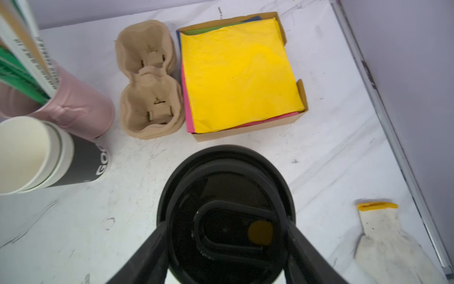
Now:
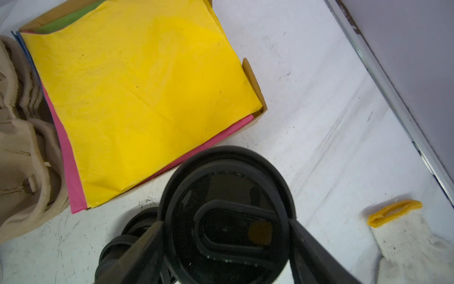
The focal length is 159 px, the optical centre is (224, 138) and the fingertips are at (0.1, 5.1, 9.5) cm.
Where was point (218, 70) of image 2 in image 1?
[281, 81]
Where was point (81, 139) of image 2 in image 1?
[195, 96]
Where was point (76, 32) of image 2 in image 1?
[204, 39]
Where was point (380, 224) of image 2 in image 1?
[365, 209]
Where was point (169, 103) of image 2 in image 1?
[248, 92]
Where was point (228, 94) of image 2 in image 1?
[285, 96]
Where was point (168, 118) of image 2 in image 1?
[245, 99]
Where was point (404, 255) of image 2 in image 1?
[379, 235]
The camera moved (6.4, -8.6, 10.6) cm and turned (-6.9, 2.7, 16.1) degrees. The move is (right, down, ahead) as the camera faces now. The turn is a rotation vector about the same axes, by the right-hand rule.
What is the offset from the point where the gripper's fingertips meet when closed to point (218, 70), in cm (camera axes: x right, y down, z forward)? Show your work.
Same point in image 1: (281, 81)
Lens distortion: small, but non-square pixels can throw off triangulation
Estimated depth ≈ 18.0 cm
Right of the camera ≈ -0.7 cm
Down from the camera ≈ -7.2 cm
Offset = (right, down, depth) − fingertips = (-0.7, -7.2, 18.0) − (0.1, 5.1, 9.5) = (-0.8, -12.3, 8.5) cm
Between the fingers? no
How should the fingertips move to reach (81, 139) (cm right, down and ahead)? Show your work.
Same point in image 1: (195, 96)
Lens distortion: small
With the camera's turn undone = (195, 96) rotated by (6.9, -2.7, -16.1) degrees = (172, 86)
Parallax in x = 172 − 81 = 91 px
Pixels from centre = 172 − 224 = -52 px
Depth = (focal length × move right − pixels from centre × move ahead) ÷ parallax = (159 × 6.4 − (-52) × 10.6) ÷ 91 = (1017.6 − (-551.2)) ÷ 91 = 1568.8 ÷ 91 = 17.2 cm
Right of the camera = (x − centre x) × depth ÷ focal length = (81 − 224) × 17.2 ÷ 159 = -15.5 cm
Down from the camera = (y − centre y) × depth ÷ focal length = (139 − 138) × 17.2 ÷ 159 = 0.1 cm
Offset = (right, down, depth) − fingertips = (-15.5, 0.1, 17.2) − (0.1, 5.1, 9.5) = (-15.6, -5.0, 7.7) cm
Between the fingers? no
